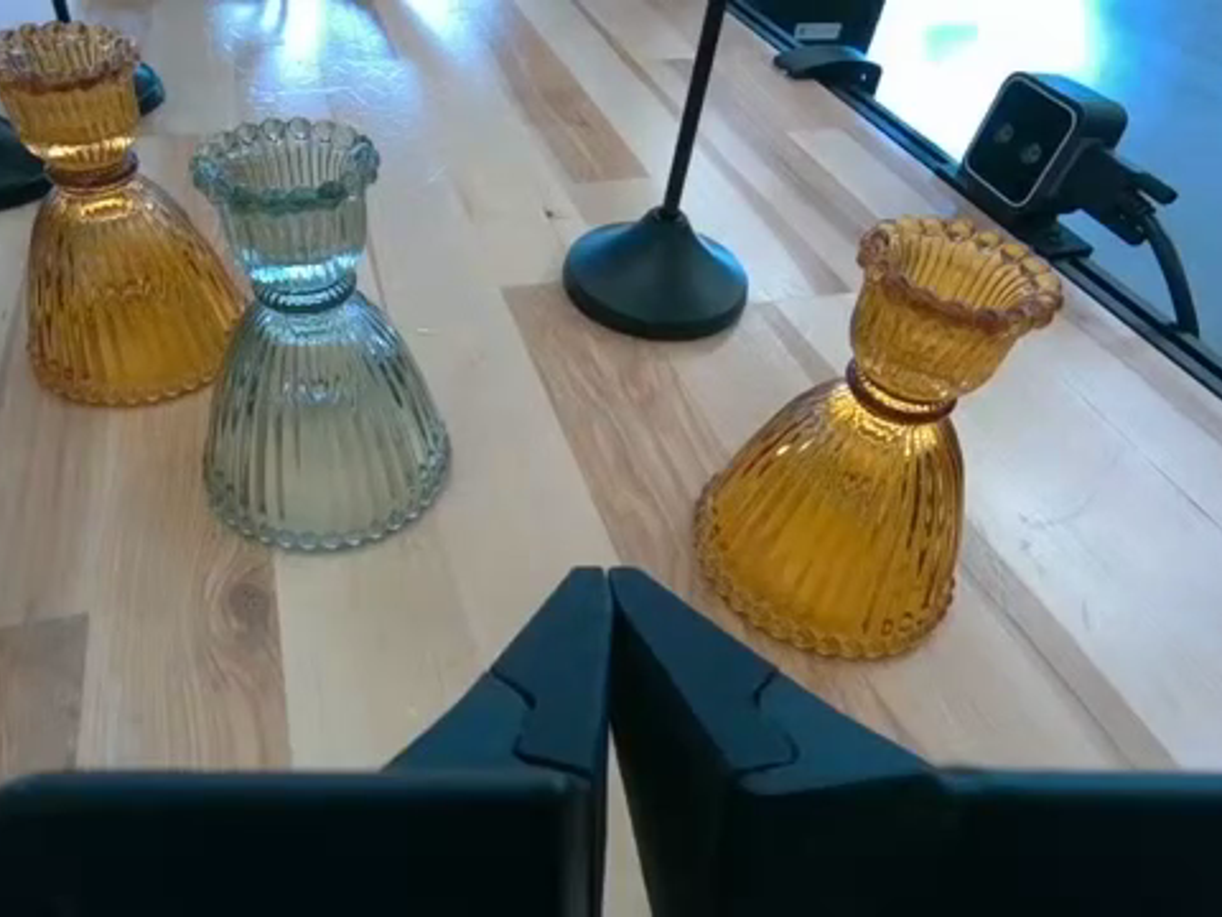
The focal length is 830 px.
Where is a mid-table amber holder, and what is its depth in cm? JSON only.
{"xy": [831, 508], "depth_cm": 20.1}
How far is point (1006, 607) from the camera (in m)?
0.232
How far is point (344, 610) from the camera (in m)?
0.216
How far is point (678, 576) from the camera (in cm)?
23.1
